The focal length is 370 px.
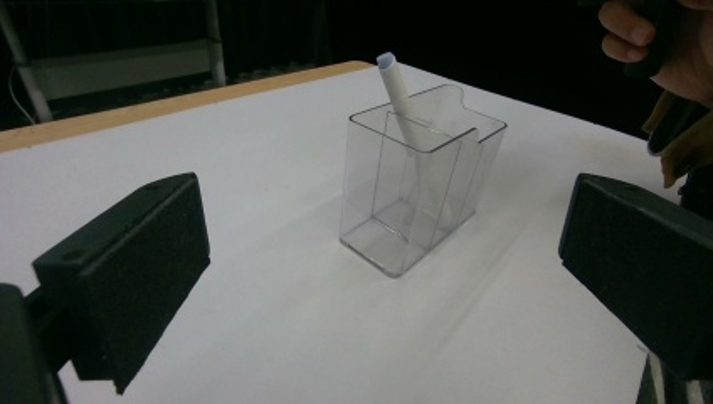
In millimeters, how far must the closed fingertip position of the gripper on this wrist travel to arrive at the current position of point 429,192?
126

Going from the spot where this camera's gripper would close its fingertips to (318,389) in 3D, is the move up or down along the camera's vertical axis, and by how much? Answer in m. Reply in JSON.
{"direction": "down", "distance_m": 0.097}

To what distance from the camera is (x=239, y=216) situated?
0.305 metres

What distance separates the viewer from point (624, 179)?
0.423 meters

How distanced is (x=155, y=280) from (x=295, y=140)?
1.217 feet

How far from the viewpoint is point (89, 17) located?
1.769 metres

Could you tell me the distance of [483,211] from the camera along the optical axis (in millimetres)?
345

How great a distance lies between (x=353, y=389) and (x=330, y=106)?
16.08 inches

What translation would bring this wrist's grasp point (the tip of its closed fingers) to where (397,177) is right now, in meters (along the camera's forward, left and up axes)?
(0.113, -0.015, 0.017)

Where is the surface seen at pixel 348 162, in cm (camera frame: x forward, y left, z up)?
(24.8, 0.5, 2.7)

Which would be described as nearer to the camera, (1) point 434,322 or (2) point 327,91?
(1) point 434,322

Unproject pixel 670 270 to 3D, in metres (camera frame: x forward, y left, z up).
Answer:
(0.066, -0.057, -0.012)

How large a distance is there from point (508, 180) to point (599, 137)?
0.778ft

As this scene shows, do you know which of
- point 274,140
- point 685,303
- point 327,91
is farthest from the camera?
point 327,91

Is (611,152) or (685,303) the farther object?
(611,152)

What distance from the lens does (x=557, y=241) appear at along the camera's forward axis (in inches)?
12.35

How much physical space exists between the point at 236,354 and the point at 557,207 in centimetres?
31.8

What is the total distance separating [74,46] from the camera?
176.5 centimetres

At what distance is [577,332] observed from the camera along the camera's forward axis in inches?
9.28

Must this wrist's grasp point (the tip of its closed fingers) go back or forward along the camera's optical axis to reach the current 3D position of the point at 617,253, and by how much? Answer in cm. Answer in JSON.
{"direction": "back", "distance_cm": 3.6}

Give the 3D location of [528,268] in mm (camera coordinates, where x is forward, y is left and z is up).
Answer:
(284, -134, -51)

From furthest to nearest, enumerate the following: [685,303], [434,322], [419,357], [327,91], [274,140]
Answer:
[327,91]
[274,140]
[434,322]
[419,357]
[685,303]

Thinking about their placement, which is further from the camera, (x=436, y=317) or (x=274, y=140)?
(x=274, y=140)

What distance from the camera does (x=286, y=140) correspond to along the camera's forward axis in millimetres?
426

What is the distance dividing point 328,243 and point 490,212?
158mm

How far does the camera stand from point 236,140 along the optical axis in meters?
0.414

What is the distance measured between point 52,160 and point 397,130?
0.326 m
